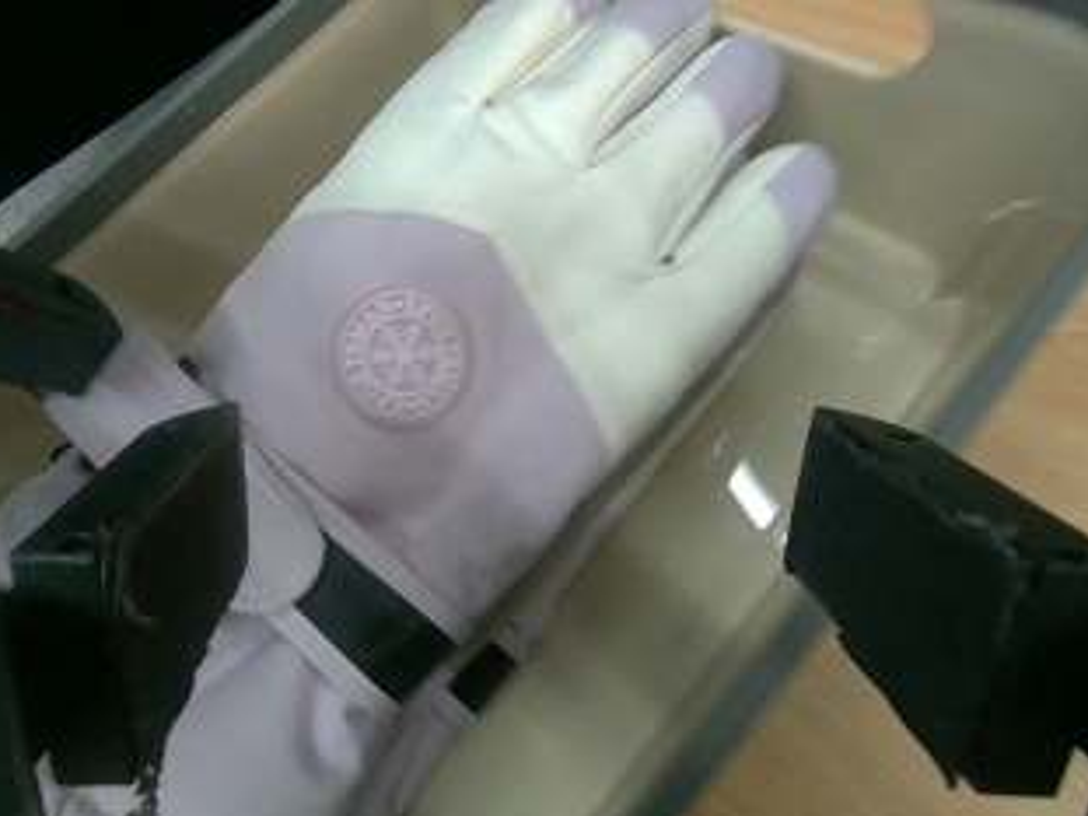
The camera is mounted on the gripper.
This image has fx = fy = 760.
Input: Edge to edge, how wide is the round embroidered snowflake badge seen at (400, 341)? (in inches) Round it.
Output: A gripper closing on the round embroidered snowflake badge seen at (400, 341) needs an opening of about 1 in.
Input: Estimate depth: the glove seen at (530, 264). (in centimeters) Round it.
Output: The range from the camera to the glove seen at (530, 264) is 17 cm.
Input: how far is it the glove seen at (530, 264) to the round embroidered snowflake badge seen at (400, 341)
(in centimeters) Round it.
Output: distance from the glove seen at (530, 264) to the round embroidered snowflake badge seen at (400, 341) is roughly 3 cm
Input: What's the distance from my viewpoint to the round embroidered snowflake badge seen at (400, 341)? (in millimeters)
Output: The distance between the lens and the round embroidered snowflake badge seen at (400, 341) is 160 mm.
